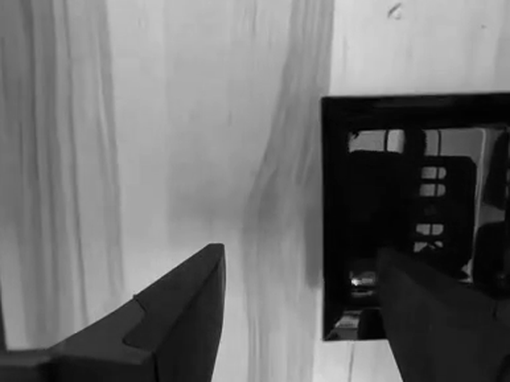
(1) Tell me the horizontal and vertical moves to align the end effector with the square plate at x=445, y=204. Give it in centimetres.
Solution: Right: 3.8 cm, up: 1.3 cm.
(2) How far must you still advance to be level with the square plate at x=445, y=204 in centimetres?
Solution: 1.2 cm.
